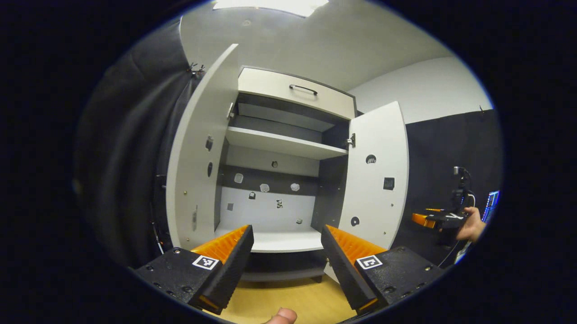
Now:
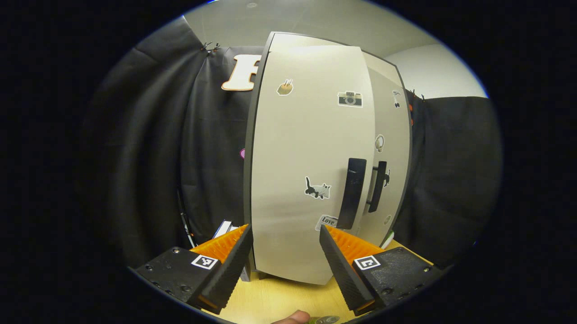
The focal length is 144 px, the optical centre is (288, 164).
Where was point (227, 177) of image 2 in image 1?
hidden
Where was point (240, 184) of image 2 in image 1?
hidden
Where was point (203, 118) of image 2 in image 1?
hidden
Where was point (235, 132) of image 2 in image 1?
hidden
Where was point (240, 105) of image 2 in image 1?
hidden
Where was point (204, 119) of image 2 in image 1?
hidden
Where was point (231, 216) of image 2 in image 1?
hidden
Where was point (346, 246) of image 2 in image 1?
on the gripper
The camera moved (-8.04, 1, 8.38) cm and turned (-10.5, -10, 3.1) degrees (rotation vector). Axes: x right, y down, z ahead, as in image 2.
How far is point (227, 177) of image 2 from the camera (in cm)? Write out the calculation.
Same point in image 1: hidden, so can't triangulate
Depth by eye ≈ 65.3 cm
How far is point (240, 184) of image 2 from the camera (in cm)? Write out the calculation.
Same point in image 1: hidden, so can't triangulate
Depth by eye ≈ 67.4 cm
